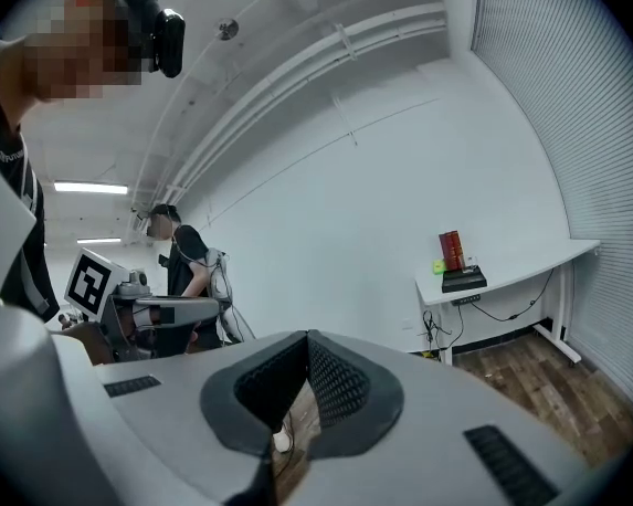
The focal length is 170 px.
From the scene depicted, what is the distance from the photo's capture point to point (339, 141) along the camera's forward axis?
1.384m

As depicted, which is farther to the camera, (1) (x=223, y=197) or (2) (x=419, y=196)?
(1) (x=223, y=197)

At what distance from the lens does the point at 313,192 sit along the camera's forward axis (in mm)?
1546

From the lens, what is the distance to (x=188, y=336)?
19.0 centimetres

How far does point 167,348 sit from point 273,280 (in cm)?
170.9

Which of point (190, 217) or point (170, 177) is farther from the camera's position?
point (190, 217)

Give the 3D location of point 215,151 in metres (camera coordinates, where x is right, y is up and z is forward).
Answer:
(-1.238, 1.255, 1.668)

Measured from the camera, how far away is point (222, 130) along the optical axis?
1.445m

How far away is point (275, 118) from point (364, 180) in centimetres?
141.8

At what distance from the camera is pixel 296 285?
171.5 cm

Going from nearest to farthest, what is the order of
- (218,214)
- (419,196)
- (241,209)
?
(419,196) < (241,209) < (218,214)

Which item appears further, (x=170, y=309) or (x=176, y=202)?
(x=176, y=202)

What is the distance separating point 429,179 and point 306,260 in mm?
1283

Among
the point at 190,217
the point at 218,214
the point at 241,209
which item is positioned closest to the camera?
the point at 241,209

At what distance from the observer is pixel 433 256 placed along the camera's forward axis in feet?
3.773

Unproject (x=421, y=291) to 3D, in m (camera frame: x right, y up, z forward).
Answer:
(0.595, -0.218, 0.859)

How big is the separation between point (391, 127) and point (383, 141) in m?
0.158

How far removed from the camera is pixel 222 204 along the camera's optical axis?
2.192 metres

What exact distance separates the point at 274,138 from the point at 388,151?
1311 millimetres

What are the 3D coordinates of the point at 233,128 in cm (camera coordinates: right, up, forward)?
(-89.5, 136.4, 144.0)

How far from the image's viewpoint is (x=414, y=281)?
1.224m

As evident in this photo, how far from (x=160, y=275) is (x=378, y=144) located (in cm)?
618.7

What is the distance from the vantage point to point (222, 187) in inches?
85.57
